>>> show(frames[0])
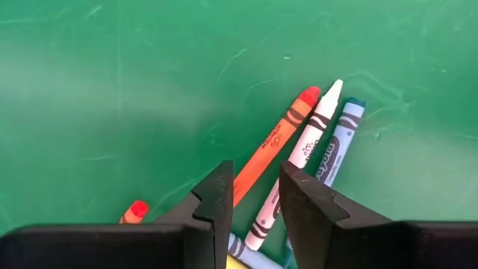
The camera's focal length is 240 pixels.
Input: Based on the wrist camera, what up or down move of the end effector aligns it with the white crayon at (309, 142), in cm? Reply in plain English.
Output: That's 1.2 centimeters up, gripper frame.
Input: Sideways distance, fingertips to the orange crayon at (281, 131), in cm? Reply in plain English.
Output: 1.0 centimeters right, roughly.
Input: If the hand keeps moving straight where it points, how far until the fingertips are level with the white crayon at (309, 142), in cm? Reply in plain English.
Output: Around 1.0 centimeters to go.
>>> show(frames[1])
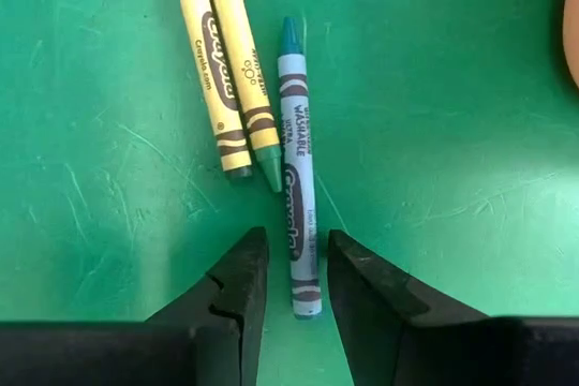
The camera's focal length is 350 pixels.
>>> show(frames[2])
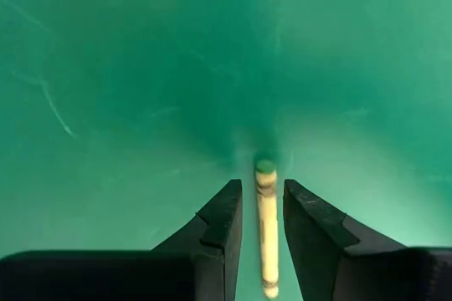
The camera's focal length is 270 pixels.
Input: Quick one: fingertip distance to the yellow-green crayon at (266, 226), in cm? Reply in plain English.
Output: I estimate 2.1 centimeters.
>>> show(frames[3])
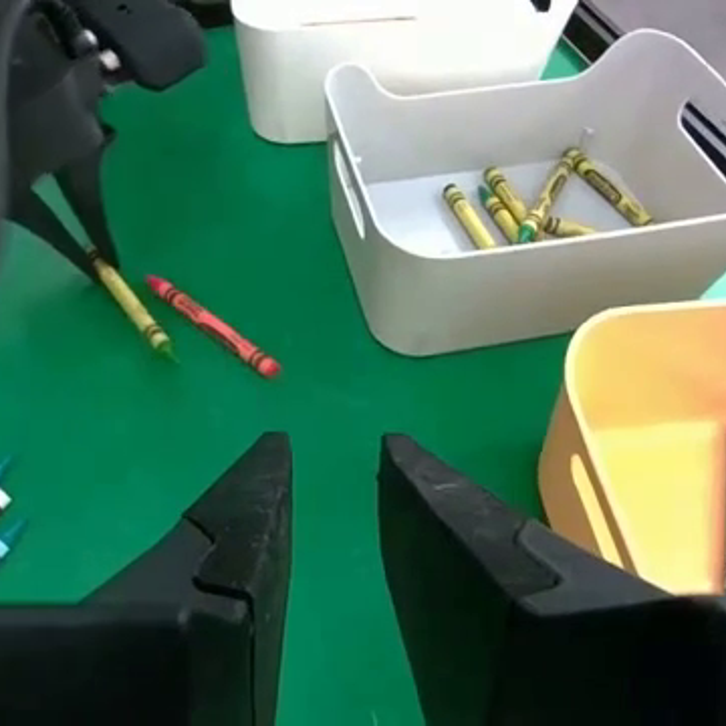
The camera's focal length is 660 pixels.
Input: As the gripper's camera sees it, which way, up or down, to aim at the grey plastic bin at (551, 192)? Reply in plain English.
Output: Head up to aim at the grey plastic bin at (551, 192).
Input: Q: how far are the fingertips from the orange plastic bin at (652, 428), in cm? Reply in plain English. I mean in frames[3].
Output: My estimate: 24.1 centimeters.
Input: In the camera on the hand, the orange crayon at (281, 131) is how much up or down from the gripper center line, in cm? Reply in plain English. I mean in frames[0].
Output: Nudge it 1.6 centimeters up.
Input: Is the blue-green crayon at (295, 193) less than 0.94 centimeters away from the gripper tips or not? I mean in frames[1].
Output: no
